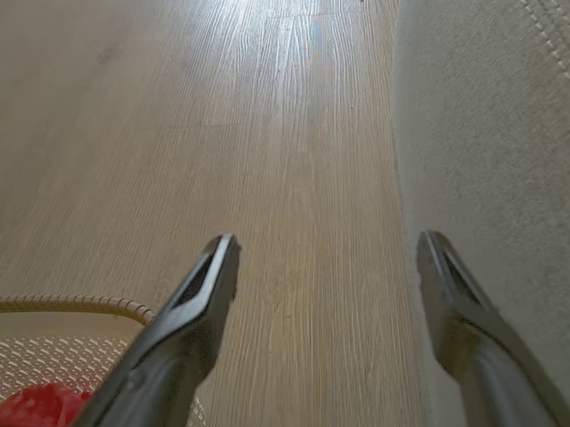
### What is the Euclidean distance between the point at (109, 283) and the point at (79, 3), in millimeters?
around 724 mm

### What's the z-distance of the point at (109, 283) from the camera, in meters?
around 0.517 m

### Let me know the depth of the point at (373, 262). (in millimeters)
around 486 mm

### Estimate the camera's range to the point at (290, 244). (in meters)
around 0.515 m

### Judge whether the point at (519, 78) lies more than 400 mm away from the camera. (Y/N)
N

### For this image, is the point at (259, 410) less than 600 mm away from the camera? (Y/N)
Y

